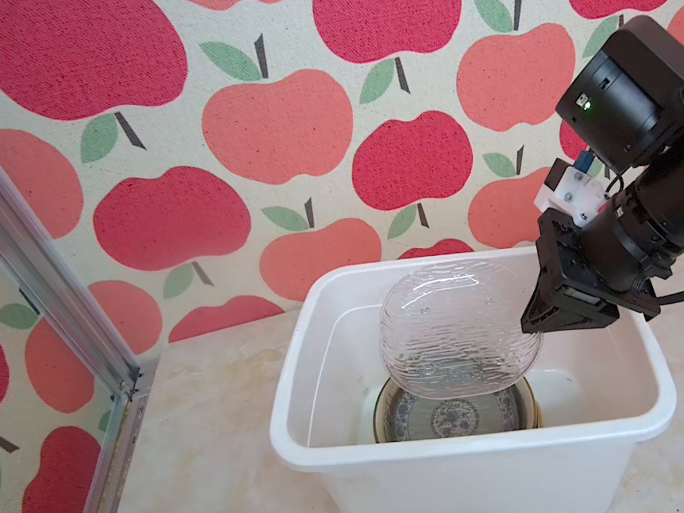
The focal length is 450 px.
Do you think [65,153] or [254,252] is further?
[254,252]

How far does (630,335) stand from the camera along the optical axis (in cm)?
36.5

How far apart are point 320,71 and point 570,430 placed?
50.4 cm

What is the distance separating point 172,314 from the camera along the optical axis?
773mm

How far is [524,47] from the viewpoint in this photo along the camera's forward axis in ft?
2.040

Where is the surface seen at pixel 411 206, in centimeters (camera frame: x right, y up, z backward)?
(11.5, 7.5, -72.3)

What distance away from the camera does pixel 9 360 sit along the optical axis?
2.039ft

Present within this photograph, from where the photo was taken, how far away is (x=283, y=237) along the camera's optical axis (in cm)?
72.9

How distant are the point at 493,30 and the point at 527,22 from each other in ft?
0.166

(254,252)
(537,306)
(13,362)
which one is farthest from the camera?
(254,252)

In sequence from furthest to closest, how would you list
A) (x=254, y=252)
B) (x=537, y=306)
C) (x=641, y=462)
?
1. (x=254, y=252)
2. (x=641, y=462)
3. (x=537, y=306)

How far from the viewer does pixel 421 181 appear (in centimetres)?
70.5

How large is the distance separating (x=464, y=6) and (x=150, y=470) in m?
0.676

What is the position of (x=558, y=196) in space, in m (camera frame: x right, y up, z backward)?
(0.189, 0.050, -0.366)

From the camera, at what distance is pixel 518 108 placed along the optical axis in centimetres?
66.1

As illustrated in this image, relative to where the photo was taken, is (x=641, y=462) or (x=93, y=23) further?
(x=93, y=23)

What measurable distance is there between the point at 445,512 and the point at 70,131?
0.582 metres

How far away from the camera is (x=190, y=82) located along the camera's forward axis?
0.616 m

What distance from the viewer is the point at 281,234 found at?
0.725m

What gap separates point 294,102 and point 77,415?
0.488m

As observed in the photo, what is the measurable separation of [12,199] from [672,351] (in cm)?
84.4

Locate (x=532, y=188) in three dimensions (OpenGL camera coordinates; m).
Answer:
(0.324, 0.110, -0.727)

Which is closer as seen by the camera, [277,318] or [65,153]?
[65,153]
